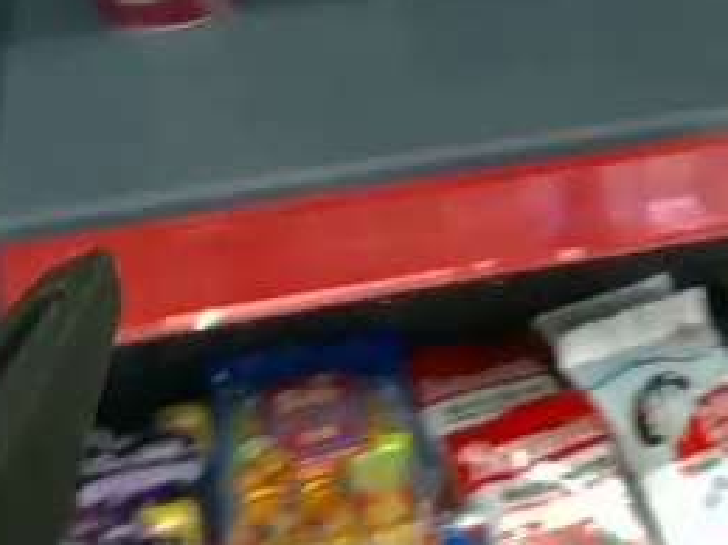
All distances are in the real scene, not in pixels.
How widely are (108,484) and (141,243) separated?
0.43m

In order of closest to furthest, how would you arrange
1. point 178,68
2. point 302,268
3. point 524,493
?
point 302,268 < point 178,68 < point 524,493

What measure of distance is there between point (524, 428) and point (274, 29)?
0.38 meters

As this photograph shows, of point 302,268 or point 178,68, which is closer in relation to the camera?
point 302,268

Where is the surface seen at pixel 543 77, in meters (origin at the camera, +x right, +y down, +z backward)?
(0.075, -0.080, -0.382)

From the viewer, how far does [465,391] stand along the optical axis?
29.35 inches

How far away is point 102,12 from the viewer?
451mm

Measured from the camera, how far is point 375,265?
34.2 cm

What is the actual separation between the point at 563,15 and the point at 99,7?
220mm

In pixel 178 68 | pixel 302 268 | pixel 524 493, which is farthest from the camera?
pixel 524 493

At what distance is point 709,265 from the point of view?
2.776 ft

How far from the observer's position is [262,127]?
36.4 centimetres

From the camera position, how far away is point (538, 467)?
0.67 meters

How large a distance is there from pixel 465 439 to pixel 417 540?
0.09 m

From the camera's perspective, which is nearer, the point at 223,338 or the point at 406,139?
the point at 406,139

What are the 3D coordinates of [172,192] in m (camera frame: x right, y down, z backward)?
(-0.068, -0.027, -0.333)

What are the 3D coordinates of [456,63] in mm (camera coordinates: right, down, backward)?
(40, -88, -395)

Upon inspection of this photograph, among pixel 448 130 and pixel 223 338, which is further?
pixel 223 338

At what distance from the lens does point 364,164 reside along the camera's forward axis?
341 mm

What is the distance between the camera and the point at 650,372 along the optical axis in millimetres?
716

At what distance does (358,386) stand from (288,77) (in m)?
0.39

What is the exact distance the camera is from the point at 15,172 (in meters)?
0.35

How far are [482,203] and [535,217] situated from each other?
0.074ft
